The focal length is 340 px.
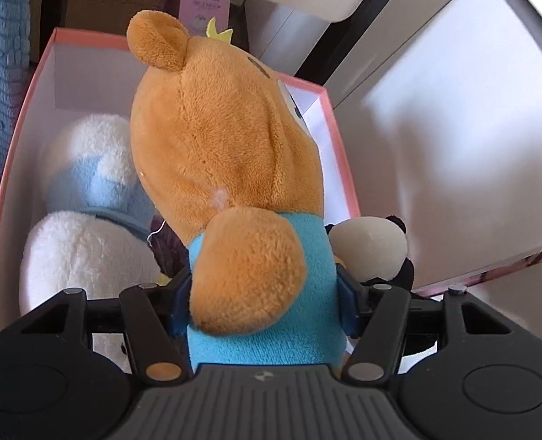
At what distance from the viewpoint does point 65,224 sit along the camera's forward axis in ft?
0.631

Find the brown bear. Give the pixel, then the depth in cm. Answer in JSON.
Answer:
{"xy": [229, 158], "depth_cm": 11.6}

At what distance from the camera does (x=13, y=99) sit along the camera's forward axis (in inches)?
8.98

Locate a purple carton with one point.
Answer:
[205,5]

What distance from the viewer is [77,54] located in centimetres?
25.0

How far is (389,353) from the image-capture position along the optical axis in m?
0.069

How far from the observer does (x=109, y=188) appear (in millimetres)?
224

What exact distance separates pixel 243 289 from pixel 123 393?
4.9cm

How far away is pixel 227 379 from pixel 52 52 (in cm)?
30.7

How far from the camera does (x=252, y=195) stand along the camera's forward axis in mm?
120

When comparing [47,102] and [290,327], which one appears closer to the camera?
[290,327]

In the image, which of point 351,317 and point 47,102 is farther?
point 47,102

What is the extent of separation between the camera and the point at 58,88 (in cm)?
26.2

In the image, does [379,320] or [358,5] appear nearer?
[379,320]

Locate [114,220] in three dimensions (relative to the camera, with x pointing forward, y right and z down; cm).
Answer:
(22.7, -11.2, 0.1)

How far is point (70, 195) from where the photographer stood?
8.39 inches

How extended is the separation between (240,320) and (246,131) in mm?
63

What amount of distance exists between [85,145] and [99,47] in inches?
4.30

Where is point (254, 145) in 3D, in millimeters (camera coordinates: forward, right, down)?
(117, -6, -26)
